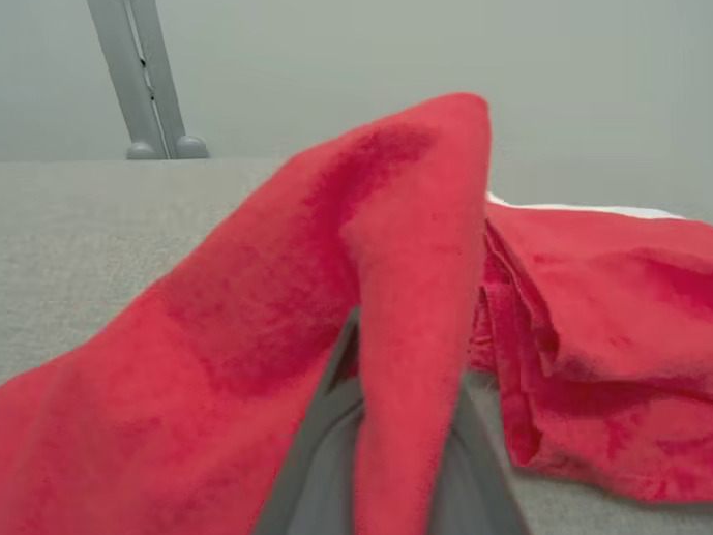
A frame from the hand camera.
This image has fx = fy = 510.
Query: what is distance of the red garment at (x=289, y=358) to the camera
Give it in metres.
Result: Roughly 0.117 metres.
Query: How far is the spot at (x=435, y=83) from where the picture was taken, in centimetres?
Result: Estimated at 67.6 centimetres.
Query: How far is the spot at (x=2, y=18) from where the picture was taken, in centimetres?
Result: Depth: 60.1 centimetres.
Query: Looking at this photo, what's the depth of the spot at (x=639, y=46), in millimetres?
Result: Depth: 645 millimetres.
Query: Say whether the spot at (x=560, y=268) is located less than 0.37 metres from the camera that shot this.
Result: Yes.
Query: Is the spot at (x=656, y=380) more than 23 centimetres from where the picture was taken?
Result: No.
